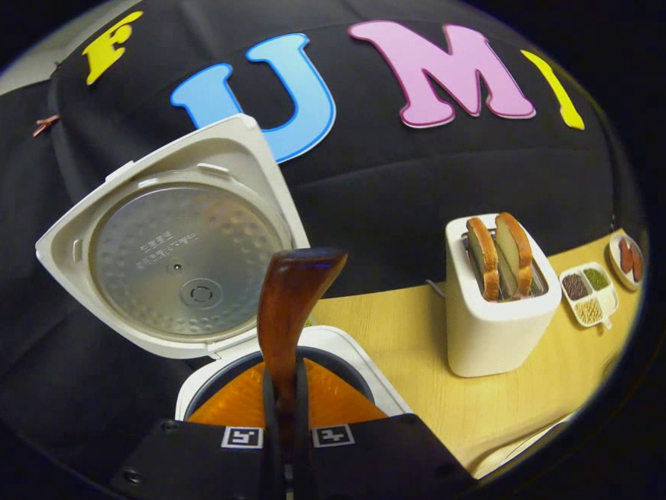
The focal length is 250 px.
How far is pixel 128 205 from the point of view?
0.137 meters

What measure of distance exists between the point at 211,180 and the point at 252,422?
0.177 metres

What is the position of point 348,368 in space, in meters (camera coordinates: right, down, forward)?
(0.018, 0.114, 0.188)

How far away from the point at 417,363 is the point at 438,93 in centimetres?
54.1

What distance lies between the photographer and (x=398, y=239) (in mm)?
542

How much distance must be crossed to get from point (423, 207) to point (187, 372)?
109.9 centimetres

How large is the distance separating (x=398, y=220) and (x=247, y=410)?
0.493 meters

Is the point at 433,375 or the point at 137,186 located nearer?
the point at 137,186

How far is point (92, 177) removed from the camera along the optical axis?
0.380 metres

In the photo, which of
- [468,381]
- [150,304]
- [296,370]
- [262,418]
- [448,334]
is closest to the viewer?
[262,418]

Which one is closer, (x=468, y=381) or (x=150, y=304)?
(x=150, y=304)

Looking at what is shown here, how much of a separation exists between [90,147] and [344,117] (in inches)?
25.82

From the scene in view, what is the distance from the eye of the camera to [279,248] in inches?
8.39

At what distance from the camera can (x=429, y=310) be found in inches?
16.30

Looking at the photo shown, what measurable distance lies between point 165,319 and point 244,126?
0.219m

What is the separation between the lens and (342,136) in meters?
0.425

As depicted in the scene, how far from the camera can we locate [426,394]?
0.269 m

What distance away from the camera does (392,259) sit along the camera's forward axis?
57.4 cm

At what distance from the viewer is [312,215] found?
530 mm

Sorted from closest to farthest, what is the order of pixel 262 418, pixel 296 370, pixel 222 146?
pixel 262 418 → pixel 296 370 → pixel 222 146

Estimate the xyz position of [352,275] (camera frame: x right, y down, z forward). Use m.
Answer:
(0.050, 0.072, 0.607)

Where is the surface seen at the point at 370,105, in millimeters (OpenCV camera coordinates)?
(88, -307, 384)

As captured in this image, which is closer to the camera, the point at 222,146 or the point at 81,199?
the point at 222,146
